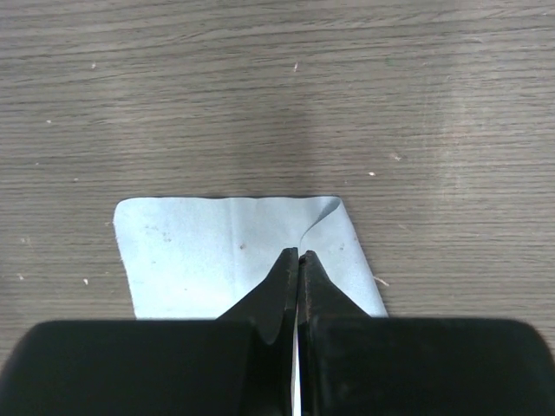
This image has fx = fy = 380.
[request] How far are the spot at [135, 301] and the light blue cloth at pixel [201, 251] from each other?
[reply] 47 mm
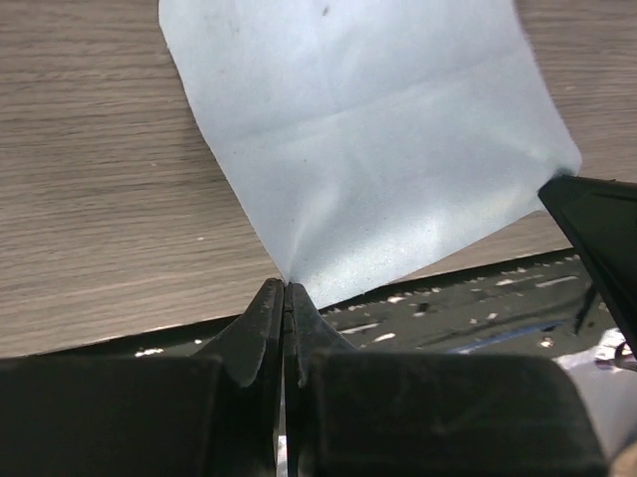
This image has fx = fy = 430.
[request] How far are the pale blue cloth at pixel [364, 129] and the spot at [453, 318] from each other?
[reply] 166 mm
